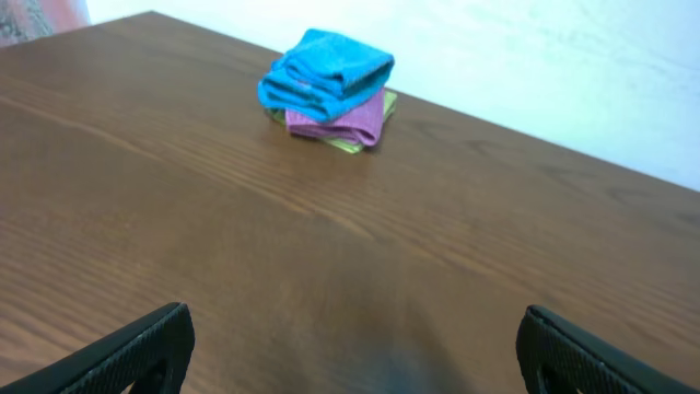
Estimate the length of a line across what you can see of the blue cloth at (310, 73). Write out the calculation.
Physical size: about 11.6 cm
Edge pixels: (277, 61), (371, 97)
Size in pixels = sqrt((371 - 277)^2 + (97 - 61)^2) = 101 px
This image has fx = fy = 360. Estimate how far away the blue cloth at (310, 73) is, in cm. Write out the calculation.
Depth = focal length * physical size / size in pixels = 360 * 11.6 / 101 = 41.3 cm
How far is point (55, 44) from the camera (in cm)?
47.2
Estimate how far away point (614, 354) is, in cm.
6.7
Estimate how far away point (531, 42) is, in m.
0.535
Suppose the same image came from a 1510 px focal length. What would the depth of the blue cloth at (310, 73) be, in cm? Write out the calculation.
Depth = focal length * physical size / size in pixels = 1510 * 11.6 / 101 = 173.4 cm
